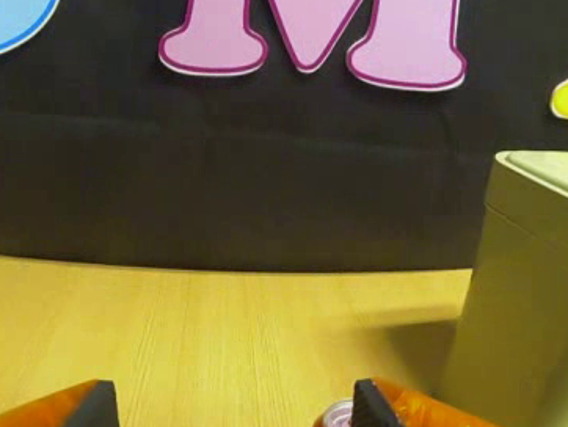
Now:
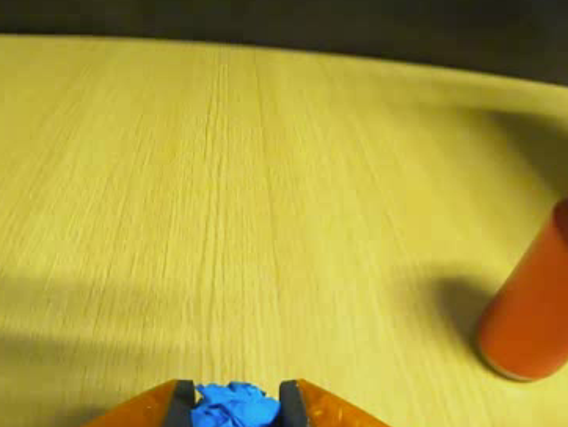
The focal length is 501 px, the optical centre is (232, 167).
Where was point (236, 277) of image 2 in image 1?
out of view
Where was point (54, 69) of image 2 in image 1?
[31, 288]
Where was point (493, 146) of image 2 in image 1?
[366, 340]
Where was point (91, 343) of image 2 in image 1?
out of view
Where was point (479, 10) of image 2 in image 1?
[359, 228]
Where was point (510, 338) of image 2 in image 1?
out of view
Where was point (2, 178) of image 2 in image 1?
out of view
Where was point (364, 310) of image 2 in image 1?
out of view
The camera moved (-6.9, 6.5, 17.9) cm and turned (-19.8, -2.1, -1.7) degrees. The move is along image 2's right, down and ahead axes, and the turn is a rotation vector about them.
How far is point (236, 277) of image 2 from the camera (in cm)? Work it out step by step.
In image 1: out of view, so can't triangulate
Estimated depth ≈ 28.0 cm
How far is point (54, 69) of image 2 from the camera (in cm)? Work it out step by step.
In image 1: (31, 288)
Lens distortion: too large to triangulate
Estimated depth ≈ 46.7 cm
